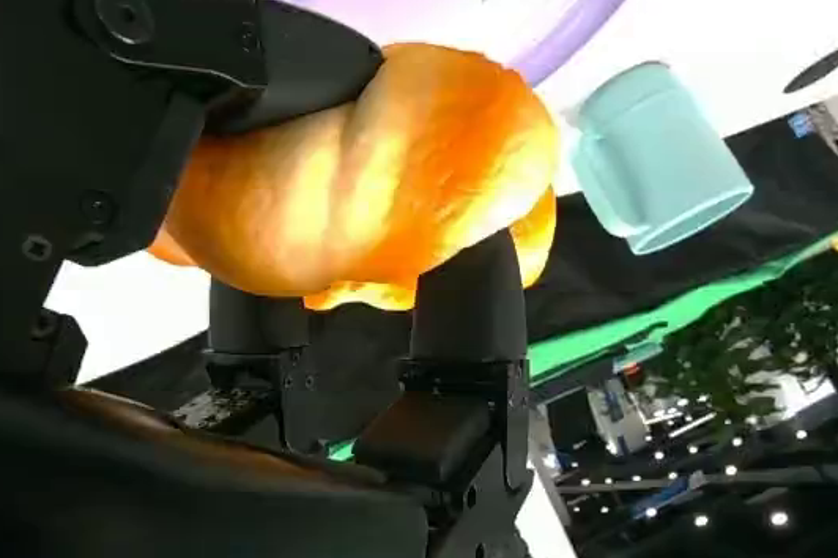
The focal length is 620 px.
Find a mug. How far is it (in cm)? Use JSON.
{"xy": [652, 152], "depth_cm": 35.4}
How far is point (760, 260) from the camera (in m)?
0.89
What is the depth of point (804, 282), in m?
3.97
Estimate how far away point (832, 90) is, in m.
0.60
